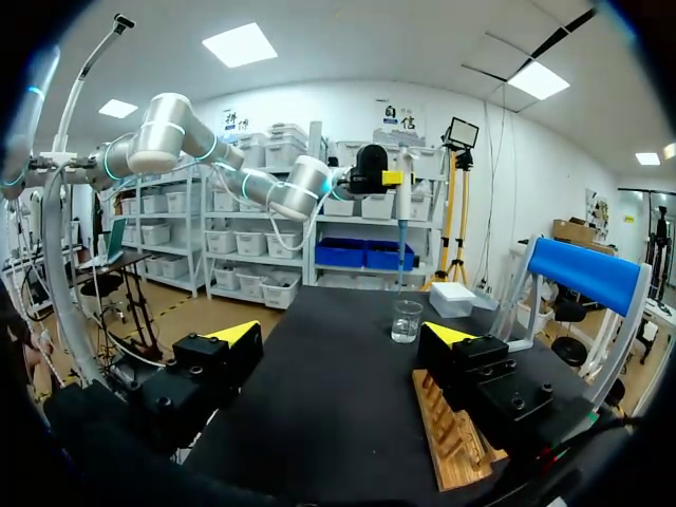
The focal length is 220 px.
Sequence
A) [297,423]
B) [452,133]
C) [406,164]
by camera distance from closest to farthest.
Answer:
1. [297,423]
2. [406,164]
3. [452,133]

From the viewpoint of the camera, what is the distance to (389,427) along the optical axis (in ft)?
0.77

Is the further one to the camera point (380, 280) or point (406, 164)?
point (380, 280)

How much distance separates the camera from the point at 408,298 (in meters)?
0.72

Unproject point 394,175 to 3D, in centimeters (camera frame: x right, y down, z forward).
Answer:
(9.2, -12.7, 37.7)

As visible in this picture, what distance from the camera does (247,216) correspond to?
6.410 ft

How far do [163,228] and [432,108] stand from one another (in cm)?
375.8

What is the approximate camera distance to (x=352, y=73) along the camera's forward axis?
2007 mm

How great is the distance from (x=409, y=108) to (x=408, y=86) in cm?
33.3

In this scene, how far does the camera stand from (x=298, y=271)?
2.28 metres

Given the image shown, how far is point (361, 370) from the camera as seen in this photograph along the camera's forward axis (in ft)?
1.22

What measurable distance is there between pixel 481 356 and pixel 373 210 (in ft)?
5.79

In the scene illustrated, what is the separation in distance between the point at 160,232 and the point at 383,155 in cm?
309.1

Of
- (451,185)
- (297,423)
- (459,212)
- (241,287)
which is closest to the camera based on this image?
(297,423)

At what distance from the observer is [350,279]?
2206 millimetres

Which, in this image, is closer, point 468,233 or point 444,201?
point 444,201

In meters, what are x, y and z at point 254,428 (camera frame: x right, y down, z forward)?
(-0.123, 0.251, 0.213)

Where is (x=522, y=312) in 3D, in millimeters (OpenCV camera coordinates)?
(1872, 680, 1686)

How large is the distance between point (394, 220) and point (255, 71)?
2328mm

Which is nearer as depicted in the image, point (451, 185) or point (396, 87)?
point (451, 185)

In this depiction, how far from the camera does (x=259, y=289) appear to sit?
2027 millimetres

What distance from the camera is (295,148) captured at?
1909 mm

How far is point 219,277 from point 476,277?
3.00 m
